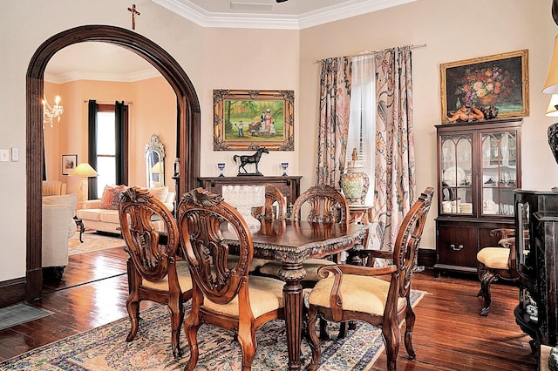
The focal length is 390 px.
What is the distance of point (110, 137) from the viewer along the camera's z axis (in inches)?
352

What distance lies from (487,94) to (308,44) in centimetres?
253

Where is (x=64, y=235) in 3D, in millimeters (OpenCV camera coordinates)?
(-2371, 555, 4324)

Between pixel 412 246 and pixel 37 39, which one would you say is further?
pixel 37 39

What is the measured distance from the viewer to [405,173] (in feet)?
15.5

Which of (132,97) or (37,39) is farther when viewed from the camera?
(132,97)

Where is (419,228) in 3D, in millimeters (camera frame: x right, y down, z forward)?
(796, 244, 2207)

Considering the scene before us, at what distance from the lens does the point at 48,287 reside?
3.99 meters

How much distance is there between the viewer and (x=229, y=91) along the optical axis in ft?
18.3

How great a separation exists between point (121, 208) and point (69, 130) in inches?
303

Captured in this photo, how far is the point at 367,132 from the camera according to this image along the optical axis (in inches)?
204

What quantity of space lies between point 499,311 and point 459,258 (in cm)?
101

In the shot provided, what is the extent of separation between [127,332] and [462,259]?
3.39 metres

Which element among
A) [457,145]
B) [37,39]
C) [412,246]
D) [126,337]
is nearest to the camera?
[412,246]

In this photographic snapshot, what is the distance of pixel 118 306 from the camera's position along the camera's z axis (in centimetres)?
342

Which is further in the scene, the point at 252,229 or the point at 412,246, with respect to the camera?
the point at 252,229

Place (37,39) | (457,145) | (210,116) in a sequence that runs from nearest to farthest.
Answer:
(37,39), (457,145), (210,116)

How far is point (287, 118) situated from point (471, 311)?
3488mm

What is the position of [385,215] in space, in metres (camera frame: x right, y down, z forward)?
(1.34, 0.38, 4.91)

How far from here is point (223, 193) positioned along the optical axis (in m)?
5.47

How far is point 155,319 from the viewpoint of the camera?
10.1 ft

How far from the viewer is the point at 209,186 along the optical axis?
5.42m

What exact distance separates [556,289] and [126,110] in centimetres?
866
